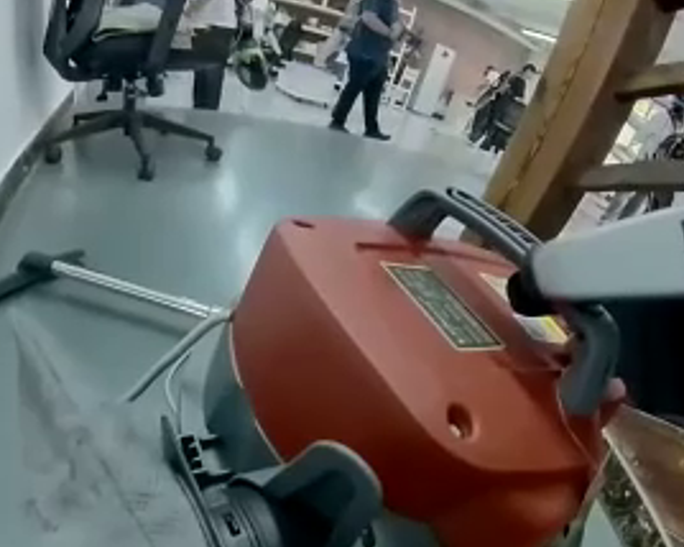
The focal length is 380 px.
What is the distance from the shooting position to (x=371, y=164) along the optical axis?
2389mm

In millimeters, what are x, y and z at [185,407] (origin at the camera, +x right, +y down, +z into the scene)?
(-93, 79, 209)

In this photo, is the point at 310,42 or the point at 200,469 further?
the point at 310,42

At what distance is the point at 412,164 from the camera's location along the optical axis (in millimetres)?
2806

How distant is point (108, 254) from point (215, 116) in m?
1.739

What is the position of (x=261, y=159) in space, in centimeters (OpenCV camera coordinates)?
(-34.6, -53.1, 179.6)

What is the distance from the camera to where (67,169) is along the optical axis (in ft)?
3.833

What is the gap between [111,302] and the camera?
681mm

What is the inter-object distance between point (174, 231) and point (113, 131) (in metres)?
0.989

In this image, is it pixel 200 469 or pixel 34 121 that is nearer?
pixel 200 469

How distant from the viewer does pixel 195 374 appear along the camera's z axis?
23.5 centimetres

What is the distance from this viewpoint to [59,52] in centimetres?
99.1

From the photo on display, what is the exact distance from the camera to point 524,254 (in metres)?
0.173

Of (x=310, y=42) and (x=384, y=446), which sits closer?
(x=384, y=446)

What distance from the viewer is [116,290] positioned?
64.4 cm

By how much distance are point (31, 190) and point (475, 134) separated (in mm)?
5024

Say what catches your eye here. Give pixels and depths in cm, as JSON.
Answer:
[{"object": "black collar", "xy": [238, 525], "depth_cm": 10.0}]

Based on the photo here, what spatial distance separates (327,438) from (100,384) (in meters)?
0.555
